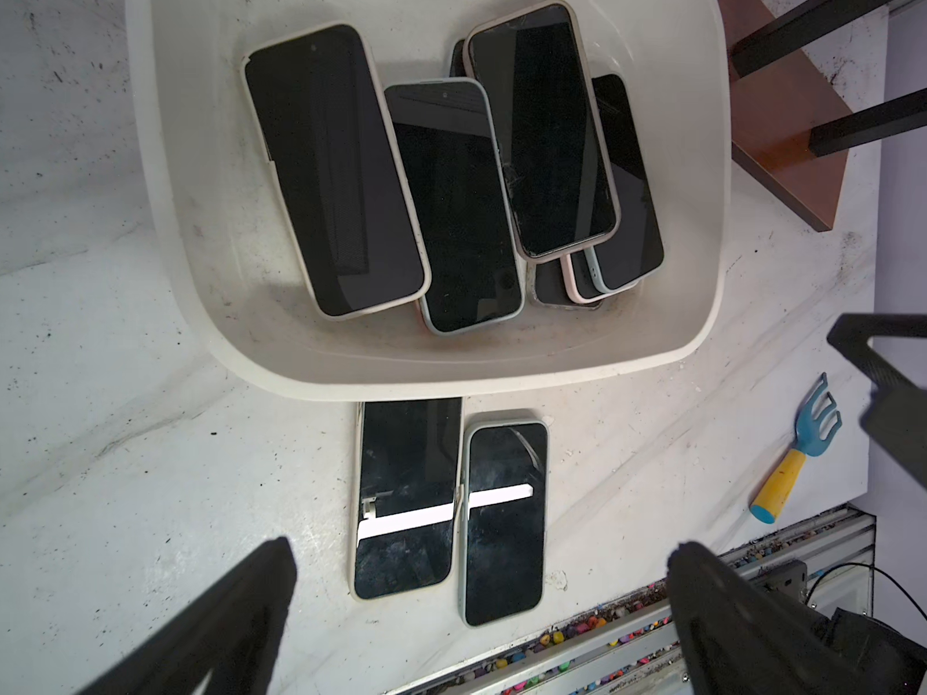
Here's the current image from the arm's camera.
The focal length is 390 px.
1. Homework: given the wrist camera view, must the robot's hand move up or down to point directly at the uppermost phone located at [524, 54]?
1. up
2. down
1. up
2. For the next grasp on the uppermost phone located at [524, 54], shift left or shift right?
1. right
2. left
1. right
3. What forward distance along the gripper's pointing direction separates the fingertips from the uppermost phone located at [524, 54]?
1. 25.0cm
2. 44.8cm
1. 25.0cm
